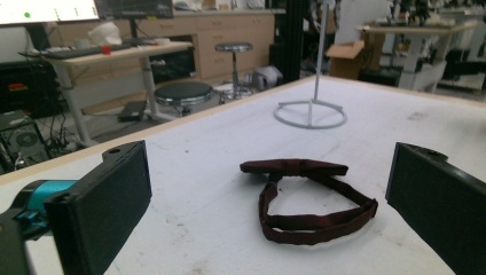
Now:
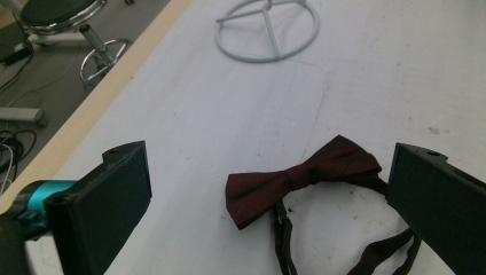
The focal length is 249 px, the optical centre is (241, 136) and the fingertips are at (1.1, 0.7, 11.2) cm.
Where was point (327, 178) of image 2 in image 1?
[309, 167]
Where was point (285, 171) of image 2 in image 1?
[285, 160]
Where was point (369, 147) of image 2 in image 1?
[352, 177]
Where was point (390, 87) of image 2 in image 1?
[381, 157]
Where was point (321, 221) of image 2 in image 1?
[299, 201]
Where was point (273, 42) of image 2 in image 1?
[309, 119]
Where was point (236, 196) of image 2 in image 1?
[246, 170]
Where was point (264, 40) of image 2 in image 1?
[304, 118]
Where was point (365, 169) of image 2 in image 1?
[336, 166]
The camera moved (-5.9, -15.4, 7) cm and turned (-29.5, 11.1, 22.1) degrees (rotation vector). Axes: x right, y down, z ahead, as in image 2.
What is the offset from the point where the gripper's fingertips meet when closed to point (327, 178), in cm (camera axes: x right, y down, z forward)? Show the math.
Match in image 1: (309, 167)
Lens distortion: small
Without the rotation = (309, 167) rotated by (29.5, -11.1, -22.1) degrees = (244, 16)
Disparity in y = 16 - 178 = -162 px
Pixels from centre = 16 - 136 = -120 px
Depth = (focal length · move down - pixels from centre · move ahead) / disparity = (249 · (-15.4) - (-120) · 7) / (-162) = (-3834.6 - (-840)) / (-162) = -2994.6 / (-162) = 18.5 cm
Right of the camera = (x - centre x) · depth / focal length = (327 - 241) · 18.5 / 249 = 6.4 cm
Down from the camera = (y - centre y) · depth / focal length = (178 - 136) · 18.5 / 249 = 3.1 cm
From the fingertips = (right, down, depth) - fingertips = (6.4, 3.1, 18.5) - (1.1, 0.7, 11.2) = (5.3, 2.4, 7.3) cm
Between the fingers? no
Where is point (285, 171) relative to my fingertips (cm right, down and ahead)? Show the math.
Match in image 1: (285, 160)
Lens distortion: small
Without the rotation = (285, 160) rotated by (29.5, -11.1, -22.1) degrees = (218, 18)
Disparity in y = 18 - 171 = -153 px
Pixels from centre = 18 - 136 = -118 px
Depth = (focal length · move down - pixels from centre · move ahead) / disparity = (249 · (-15.4) - (-118) · 7) / (-153) = (-3834.6 - (-826)) / (-153) = -3008.6 / (-153) = 19.7 cm
Right of the camera = (x - centre x) · depth / focal length = (285 - 241) · 19.7 / 249 = 3.5 cm
Down from the camera = (y - centre y) · depth / focal length = (171 - 136) · 19.7 / 249 = 2.8 cm
From the fingertips = (right, down, depth) - fingertips = (3.5, 2.8, 19.7) - (1.1, 0.7, 11.2) = (2.4, 2.1, 8.5) cm
Between the fingers? no
